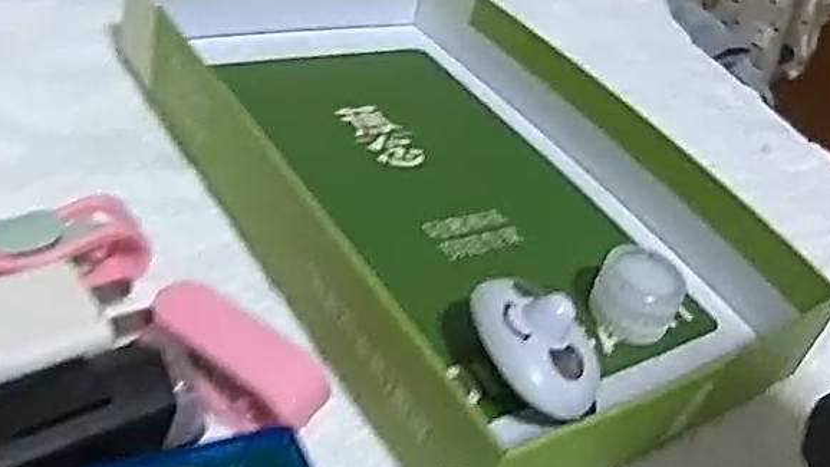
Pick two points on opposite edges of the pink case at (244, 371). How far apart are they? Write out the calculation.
Actual size ≈ 4.7 cm
Edges: (150, 306), (310, 418)
Apparent size = sqrt((310 - 150)^2 + (418 - 306)^2) = 195 px
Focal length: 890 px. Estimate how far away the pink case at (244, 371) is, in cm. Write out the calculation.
Depth = focal length * actual size / apparent size = 890 * 4.7 / 195 = 21.5 cm
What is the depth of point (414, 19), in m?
0.397
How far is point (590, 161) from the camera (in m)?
0.323
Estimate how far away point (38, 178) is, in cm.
27.8
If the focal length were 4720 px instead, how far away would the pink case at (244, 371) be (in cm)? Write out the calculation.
Depth = focal length * actual size / apparent size = 4720 * 4.7 / 195 = 113.8 cm
